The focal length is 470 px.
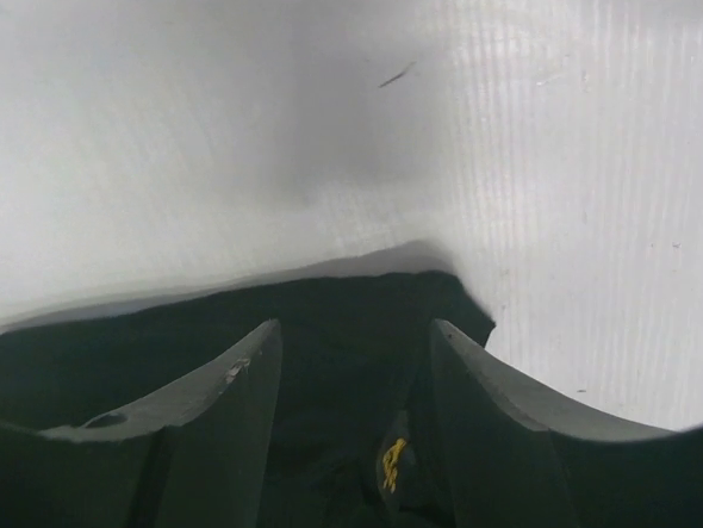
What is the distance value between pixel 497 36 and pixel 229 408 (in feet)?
0.460

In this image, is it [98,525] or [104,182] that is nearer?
[98,525]

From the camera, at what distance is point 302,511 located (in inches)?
10.07

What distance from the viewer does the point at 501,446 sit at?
0.251 ft

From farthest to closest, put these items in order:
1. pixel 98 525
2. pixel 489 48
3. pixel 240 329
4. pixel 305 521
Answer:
pixel 305 521, pixel 240 329, pixel 489 48, pixel 98 525

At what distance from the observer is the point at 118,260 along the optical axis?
0.645 feet

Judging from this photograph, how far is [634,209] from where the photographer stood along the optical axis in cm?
18.0

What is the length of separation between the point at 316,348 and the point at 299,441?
54 mm

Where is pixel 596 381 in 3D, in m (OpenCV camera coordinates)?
(0.118, 0.057, 0.220)

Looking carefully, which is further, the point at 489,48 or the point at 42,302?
the point at 42,302

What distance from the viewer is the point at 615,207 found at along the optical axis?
0.590 ft

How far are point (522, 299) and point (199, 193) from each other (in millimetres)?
140

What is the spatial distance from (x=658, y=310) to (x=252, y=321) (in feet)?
0.588

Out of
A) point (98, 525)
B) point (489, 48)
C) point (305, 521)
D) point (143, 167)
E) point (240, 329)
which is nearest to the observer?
point (98, 525)

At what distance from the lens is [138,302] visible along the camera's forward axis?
0.668 ft

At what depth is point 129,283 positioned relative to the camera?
201 mm

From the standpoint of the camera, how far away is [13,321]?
21.2 cm

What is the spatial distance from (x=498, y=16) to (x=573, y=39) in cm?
2.6

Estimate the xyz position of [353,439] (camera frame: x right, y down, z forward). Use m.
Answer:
(0.001, 0.086, 0.227)

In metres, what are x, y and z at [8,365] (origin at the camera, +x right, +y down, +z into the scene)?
(-0.156, 0.046, 0.211)

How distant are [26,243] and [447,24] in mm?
186

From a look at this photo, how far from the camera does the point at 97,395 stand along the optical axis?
21.2 cm
